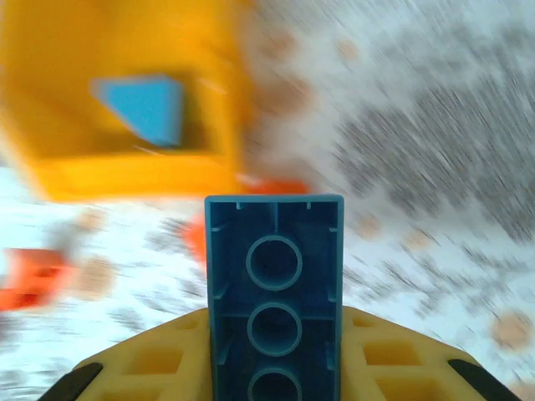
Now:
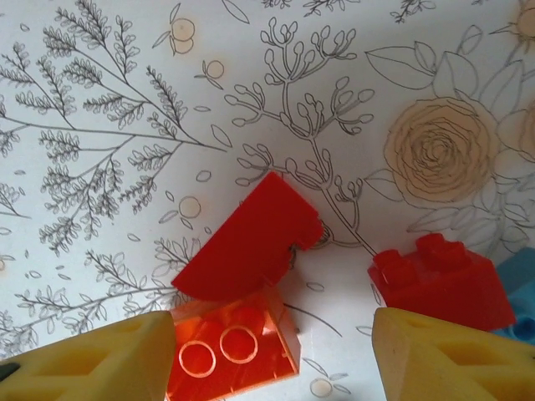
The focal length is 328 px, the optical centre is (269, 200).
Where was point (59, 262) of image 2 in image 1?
out of view
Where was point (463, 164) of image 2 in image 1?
out of view
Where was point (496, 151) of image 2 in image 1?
out of view
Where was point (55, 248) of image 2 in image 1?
out of view
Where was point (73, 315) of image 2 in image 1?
out of view
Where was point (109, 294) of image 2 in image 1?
out of view
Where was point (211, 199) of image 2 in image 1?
out of view
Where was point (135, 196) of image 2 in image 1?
out of view
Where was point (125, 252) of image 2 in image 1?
out of view
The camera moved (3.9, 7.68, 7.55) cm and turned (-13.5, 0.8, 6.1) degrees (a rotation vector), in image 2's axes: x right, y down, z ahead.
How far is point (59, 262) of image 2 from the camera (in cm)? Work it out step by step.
Same point in image 1: out of view, so can't triangulate
Estimated depth ≈ 14.0 cm
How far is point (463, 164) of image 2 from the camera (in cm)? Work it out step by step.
Same point in image 1: out of view, so can't triangulate
Estimated depth ≈ 11.7 cm
